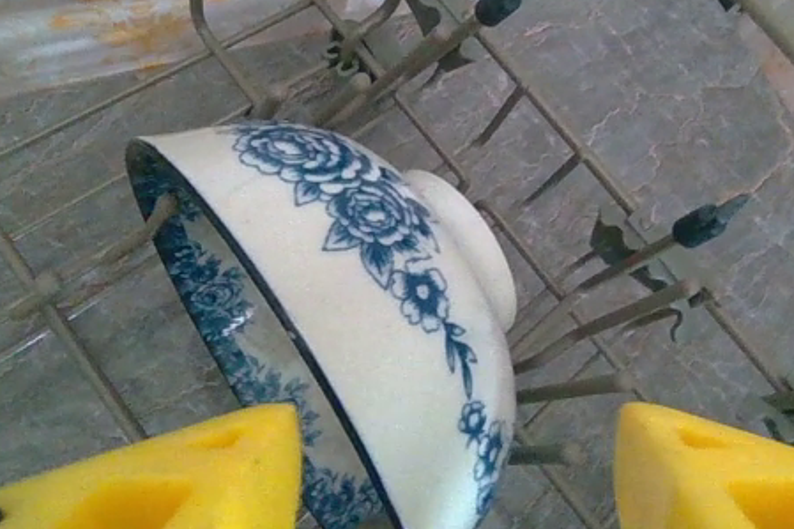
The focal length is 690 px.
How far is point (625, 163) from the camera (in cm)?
33.0
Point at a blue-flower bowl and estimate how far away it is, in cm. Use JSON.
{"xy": [382, 291], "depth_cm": 11.2}
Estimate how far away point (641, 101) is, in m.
0.350
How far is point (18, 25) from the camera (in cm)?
23.2
